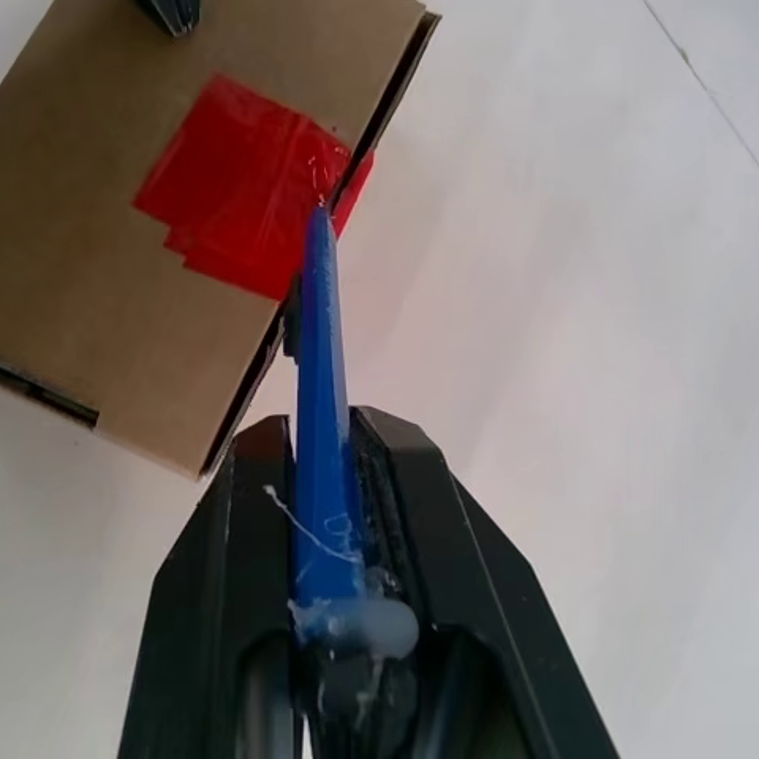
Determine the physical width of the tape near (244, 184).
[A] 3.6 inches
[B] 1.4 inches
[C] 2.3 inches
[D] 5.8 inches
[B]
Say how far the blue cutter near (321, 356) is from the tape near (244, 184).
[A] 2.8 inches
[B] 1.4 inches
[A]
